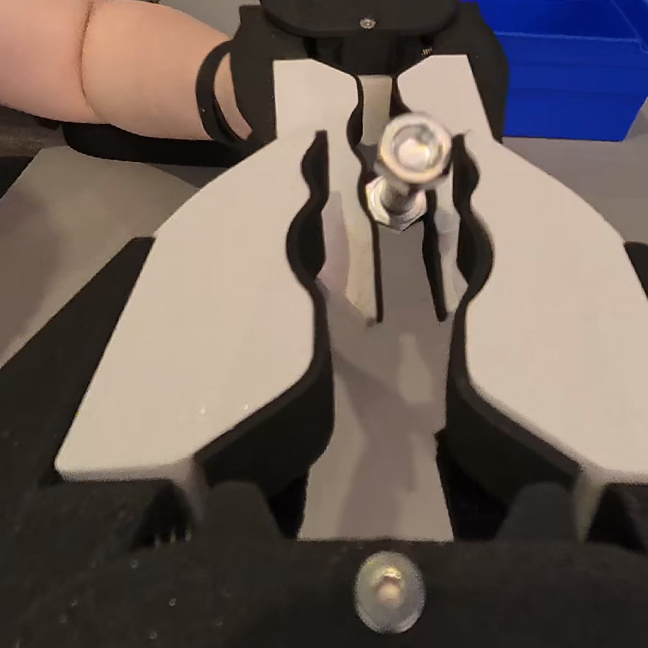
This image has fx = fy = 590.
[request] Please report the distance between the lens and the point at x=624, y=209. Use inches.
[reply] 16.5 in
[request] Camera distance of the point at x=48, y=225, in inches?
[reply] 16.4 in
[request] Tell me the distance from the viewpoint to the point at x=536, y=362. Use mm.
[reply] 74 mm
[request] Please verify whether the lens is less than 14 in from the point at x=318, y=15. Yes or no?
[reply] yes
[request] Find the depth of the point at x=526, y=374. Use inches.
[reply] 2.9 in
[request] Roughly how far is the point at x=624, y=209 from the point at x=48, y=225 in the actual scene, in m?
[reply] 0.413 m
